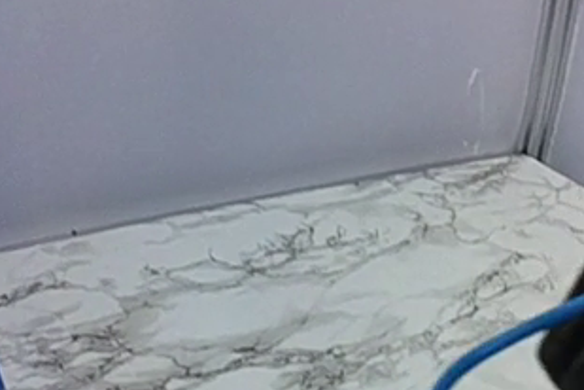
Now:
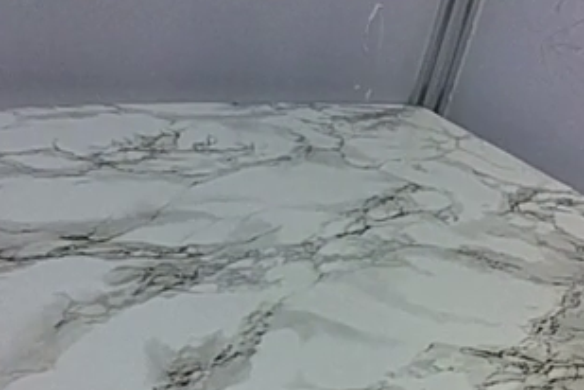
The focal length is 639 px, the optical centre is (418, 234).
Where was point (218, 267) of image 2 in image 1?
[358, 365]
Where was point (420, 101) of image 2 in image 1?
[524, 148]
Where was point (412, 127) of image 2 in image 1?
[517, 184]
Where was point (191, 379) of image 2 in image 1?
out of view
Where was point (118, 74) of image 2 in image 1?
[252, 171]
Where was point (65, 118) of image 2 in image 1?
[214, 223]
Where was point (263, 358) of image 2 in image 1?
out of view
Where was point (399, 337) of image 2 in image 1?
out of view
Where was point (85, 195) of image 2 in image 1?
[246, 307]
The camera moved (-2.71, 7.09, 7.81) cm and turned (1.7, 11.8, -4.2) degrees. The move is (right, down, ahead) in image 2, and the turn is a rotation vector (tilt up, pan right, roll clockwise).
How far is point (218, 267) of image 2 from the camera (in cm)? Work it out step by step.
Same point in image 1: (358, 365)
Lens distortion: too large to triangulate
Depth by eye ≈ 29.4 cm
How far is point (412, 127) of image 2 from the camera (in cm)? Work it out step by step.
Same point in image 1: (517, 184)
Lens distortion: small
With the camera's turn undone = (517, 184) rotated by (-1.7, -11.8, 4.2) degrees = (387, 206)
Parallax in y = 206 − 127 = 79 px
Pixels from centre = 206 − 234 = -28 px
Depth = (focal length × move down − pixels from centre × move ahead) ÷ parallax = (639 × 7.09 − (-28) × 7.81) ÷ 79 = (4530.51 − (-218.68)) ÷ 79 = 4749.19 ÷ 79 = 60.1 cm
